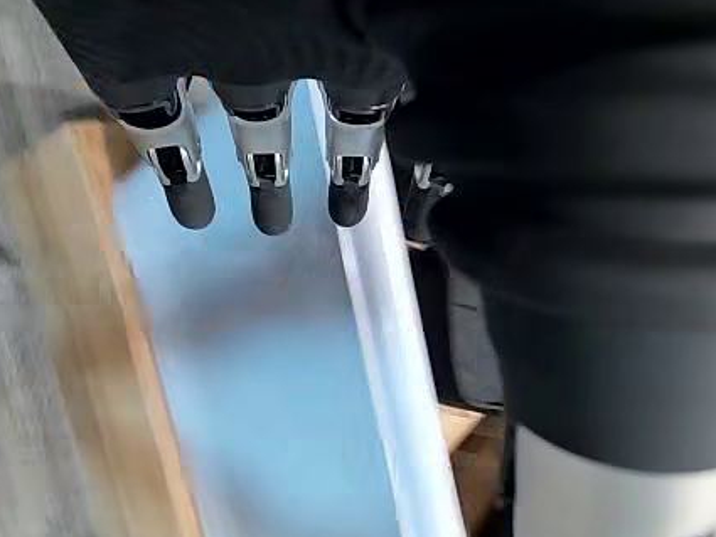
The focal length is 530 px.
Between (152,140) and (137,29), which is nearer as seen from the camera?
(137,29)

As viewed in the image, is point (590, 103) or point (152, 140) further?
point (152, 140)

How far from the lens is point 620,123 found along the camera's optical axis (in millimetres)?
50

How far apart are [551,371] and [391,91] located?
66mm

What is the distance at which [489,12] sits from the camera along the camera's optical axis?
0.052 m

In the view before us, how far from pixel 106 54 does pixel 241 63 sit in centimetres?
2.1

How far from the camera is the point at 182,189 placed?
15.3 centimetres

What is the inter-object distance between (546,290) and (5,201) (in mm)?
667

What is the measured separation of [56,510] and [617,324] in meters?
0.693

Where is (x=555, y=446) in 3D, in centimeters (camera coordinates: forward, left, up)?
(6.9, -2.5, -2.3)

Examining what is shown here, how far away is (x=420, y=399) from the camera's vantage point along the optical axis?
195mm

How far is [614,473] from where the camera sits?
2.62 inches

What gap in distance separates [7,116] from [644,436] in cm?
70.2

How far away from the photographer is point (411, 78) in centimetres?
6.4

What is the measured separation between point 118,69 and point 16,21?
67.5 centimetres

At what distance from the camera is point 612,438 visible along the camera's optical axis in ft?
0.210

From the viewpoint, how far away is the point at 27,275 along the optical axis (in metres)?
0.575

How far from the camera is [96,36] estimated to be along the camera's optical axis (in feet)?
0.258

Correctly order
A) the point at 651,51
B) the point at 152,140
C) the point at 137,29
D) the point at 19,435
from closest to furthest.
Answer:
the point at 651,51 < the point at 137,29 < the point at 152,140 < the point at 19,435

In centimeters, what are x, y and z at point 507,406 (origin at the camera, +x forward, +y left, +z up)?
(7.5, -2.1, -2.0)

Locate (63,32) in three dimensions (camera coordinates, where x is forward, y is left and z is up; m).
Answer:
(0.079, 0.044, 0.035)

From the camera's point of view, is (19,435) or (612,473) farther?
(19,435)

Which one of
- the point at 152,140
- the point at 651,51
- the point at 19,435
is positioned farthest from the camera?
the point at 19,435
